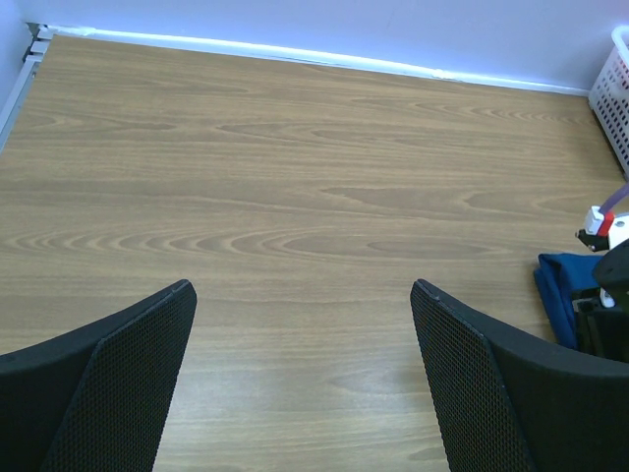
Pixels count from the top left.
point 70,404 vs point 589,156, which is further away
point 589,156
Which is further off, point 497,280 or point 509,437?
point 497,280
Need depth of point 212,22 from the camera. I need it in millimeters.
551 mm
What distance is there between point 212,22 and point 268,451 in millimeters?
555 mm
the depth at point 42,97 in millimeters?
466 mm
